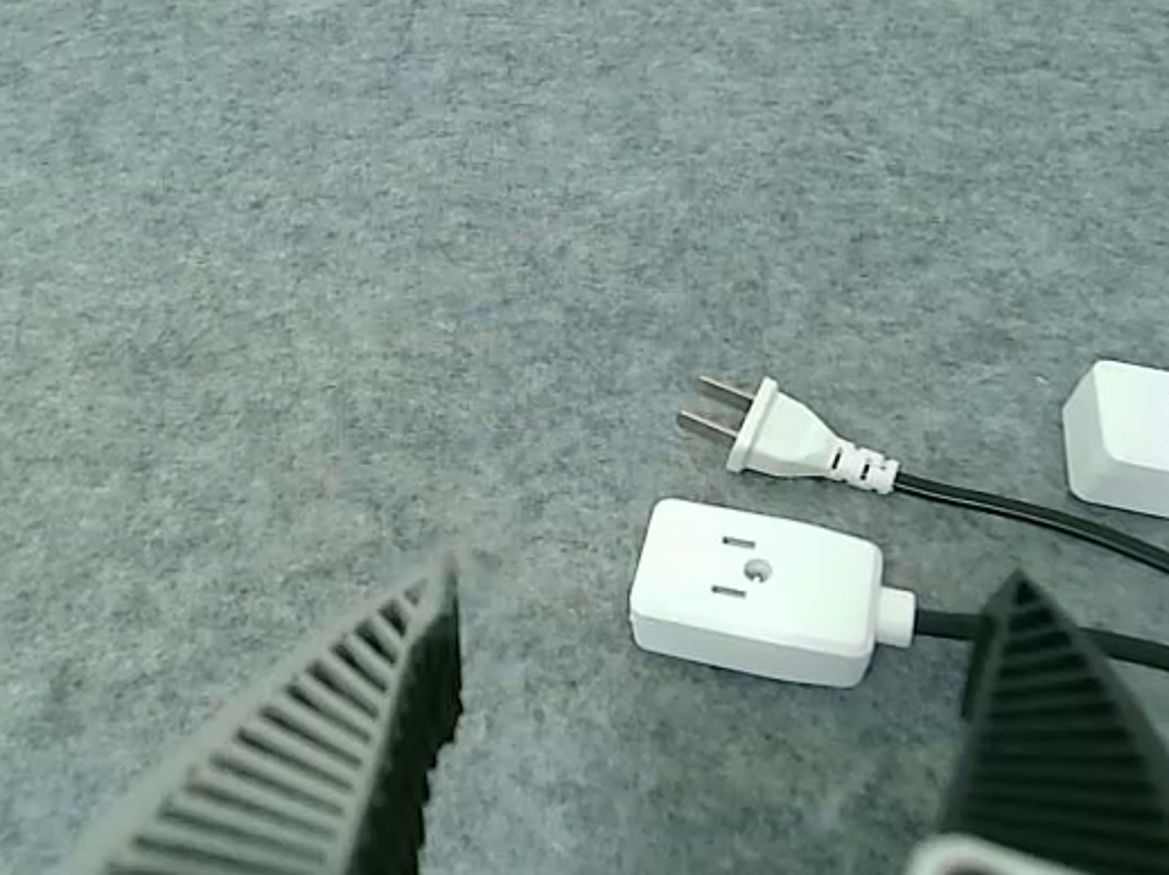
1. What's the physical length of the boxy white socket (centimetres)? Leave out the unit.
5.8
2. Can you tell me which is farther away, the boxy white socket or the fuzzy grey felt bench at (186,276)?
fuzzy grey felt bench
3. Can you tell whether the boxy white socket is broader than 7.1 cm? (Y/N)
N
